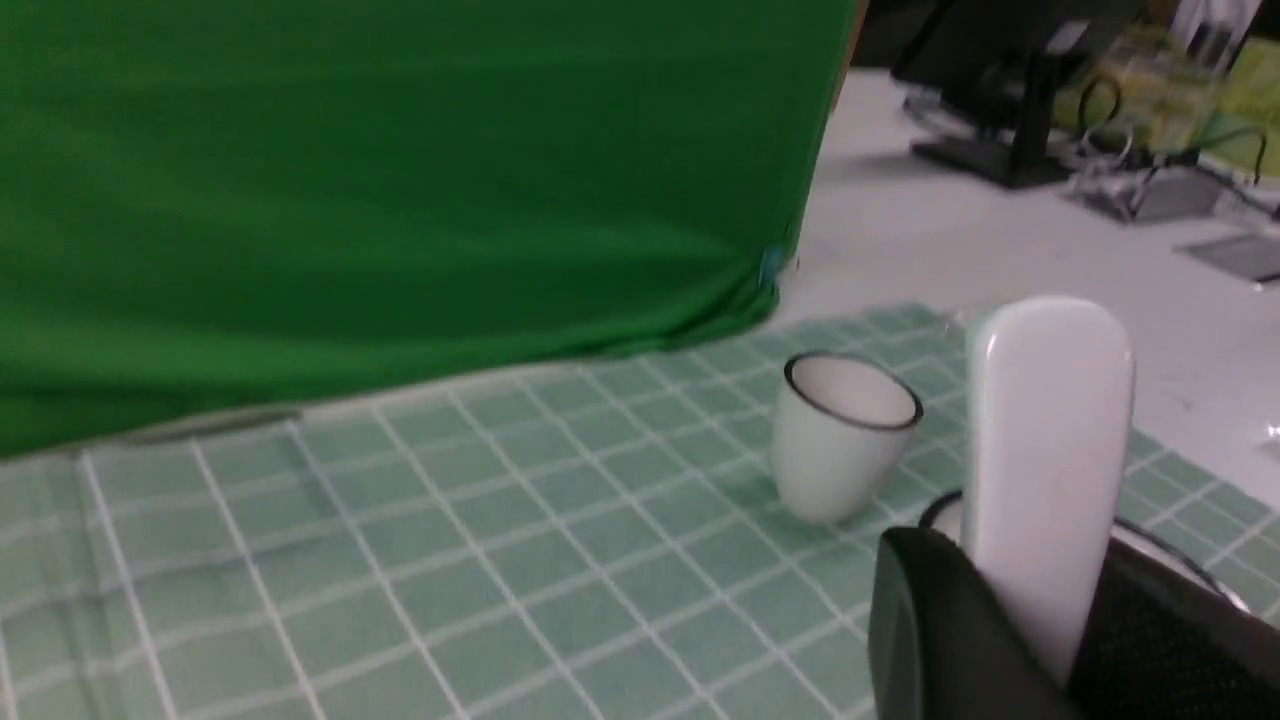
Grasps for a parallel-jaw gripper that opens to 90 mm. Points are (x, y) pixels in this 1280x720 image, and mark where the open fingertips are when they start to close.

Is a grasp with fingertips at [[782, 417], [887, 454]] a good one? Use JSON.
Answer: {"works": false, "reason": "too_narrow"}

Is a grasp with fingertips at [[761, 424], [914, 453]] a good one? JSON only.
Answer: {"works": true}

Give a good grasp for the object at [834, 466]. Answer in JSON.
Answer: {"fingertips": [[760, 405], [911, 465]]}

